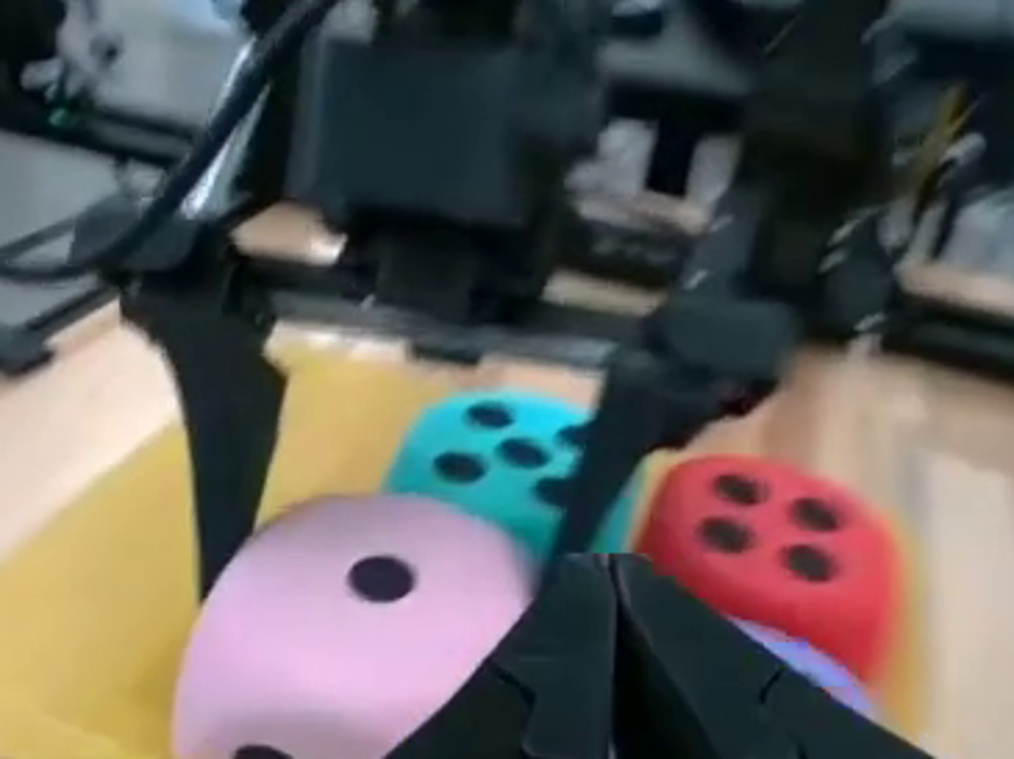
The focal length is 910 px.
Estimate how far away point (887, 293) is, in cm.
57.8
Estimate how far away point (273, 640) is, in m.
0.21
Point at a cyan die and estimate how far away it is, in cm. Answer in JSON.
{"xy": [498, 454], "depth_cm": 29.5}
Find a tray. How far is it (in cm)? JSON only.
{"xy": [76, 624], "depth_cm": 28.1}
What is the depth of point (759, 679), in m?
0.07
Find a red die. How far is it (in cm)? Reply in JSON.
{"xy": [770, 549], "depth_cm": 27.0}
